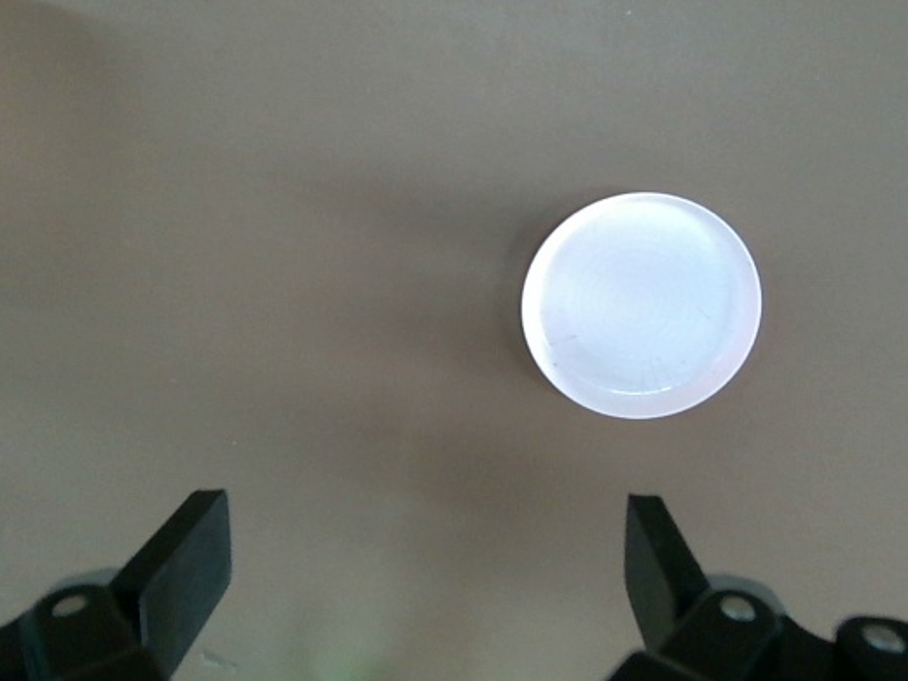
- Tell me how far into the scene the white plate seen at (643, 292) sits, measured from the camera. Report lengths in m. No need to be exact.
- 0.54 m
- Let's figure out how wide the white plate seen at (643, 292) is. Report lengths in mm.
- 185 mm
